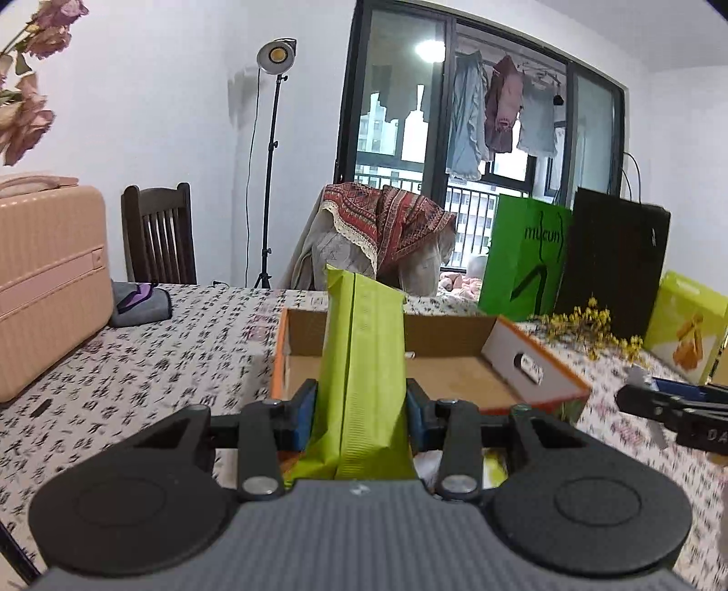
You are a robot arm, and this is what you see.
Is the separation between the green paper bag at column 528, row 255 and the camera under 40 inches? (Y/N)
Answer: Y
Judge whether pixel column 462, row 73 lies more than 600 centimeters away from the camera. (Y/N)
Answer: N
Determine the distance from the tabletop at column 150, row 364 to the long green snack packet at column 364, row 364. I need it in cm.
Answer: My estimate is 38.9 centimeters.
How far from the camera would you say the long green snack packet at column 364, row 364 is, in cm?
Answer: Approximately 13.6 centimeters.
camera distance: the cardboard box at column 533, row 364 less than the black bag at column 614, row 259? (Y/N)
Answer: Y
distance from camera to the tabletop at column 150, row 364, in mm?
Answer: Roughly 393 millimeters.
